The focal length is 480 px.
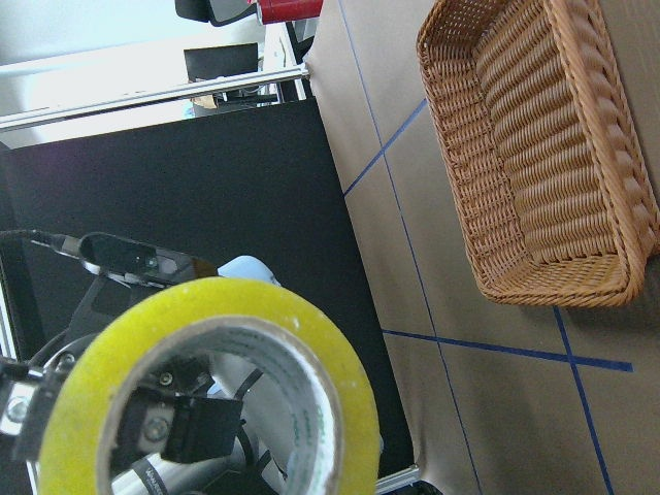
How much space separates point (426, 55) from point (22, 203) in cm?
115.6

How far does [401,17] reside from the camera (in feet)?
2.498

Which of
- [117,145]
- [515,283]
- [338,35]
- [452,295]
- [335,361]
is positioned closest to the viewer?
[335,361]

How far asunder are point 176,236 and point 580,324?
41.94 inches

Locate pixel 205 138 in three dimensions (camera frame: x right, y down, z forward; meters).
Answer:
(-0.360, -0.308, 1.368)

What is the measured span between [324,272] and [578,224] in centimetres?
94.4

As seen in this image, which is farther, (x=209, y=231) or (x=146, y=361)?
(x=209, y=231)

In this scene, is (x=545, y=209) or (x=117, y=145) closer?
(x=545, y=209)

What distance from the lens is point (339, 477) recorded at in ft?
0.611

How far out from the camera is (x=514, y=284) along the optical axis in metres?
0.550

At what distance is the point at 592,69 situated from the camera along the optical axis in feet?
1.258

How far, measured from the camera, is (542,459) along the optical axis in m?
0.679

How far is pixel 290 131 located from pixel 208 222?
0.359m

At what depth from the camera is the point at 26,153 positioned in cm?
127.5

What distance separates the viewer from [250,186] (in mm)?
1372

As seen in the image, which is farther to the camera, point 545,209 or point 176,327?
point 545,209

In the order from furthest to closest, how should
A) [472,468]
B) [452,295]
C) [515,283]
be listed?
[472,468], [452,295], [515,283]

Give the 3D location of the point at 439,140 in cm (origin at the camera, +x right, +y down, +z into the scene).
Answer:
(13.6, -13.2, 59.7)

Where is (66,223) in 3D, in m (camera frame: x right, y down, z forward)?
(-0.708, -0.061, 1.274)

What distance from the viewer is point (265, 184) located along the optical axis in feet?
4.528

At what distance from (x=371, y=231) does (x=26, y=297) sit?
0.896m

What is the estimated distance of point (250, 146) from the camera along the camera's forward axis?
138.6 centimetres

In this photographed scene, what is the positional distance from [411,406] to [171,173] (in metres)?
0.909
